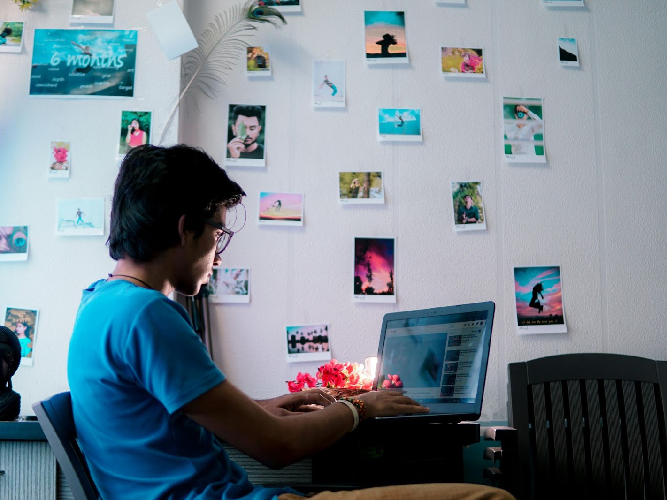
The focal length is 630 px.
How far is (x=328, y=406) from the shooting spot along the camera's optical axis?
124 centimetres

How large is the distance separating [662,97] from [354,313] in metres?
1.51

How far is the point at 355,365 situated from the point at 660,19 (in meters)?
1.91

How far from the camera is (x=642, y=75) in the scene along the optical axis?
2.57m

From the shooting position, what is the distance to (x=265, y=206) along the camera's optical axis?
2.42m

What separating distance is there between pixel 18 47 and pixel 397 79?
1.45 m

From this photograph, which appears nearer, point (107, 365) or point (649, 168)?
point (107, 365)

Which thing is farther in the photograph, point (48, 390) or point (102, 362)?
point (48, 390)

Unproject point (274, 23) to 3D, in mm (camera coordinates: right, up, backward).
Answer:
(-234, 895, -2494)

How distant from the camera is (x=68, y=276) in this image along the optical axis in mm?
2256

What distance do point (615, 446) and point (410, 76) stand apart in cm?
153

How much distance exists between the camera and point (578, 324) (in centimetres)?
241

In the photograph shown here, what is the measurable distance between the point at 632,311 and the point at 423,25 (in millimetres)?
1381

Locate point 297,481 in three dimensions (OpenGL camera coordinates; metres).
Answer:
(-0.10, -0.64, -1.74)

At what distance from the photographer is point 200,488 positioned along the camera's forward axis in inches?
39.5

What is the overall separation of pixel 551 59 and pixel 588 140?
1.17 ft

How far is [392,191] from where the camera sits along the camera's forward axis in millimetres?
2454

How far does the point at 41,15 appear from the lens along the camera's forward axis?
238cm

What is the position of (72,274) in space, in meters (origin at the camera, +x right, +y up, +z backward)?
(-0.94, -0.09, -2.26)

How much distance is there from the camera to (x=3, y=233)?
227 centimetres

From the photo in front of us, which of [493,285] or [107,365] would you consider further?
[493,285]
